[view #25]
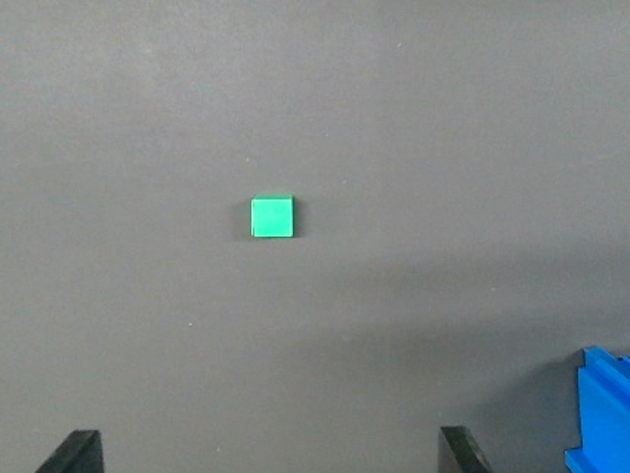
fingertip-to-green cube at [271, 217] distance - 39 cm
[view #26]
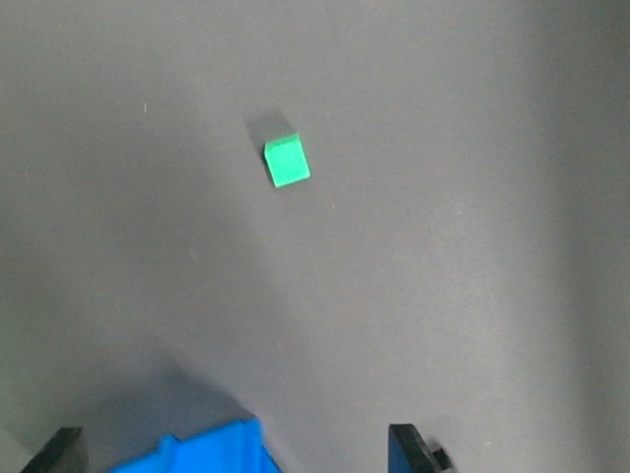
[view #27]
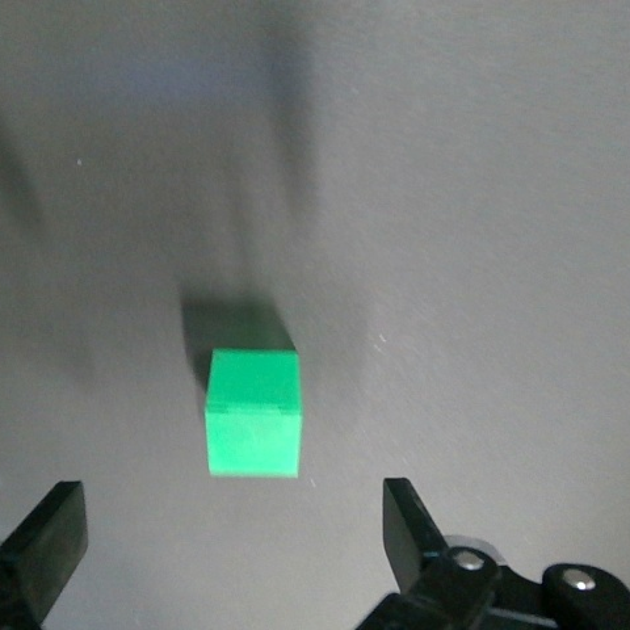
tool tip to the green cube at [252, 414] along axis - 2 cm
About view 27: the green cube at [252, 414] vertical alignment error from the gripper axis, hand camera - 3 cm up
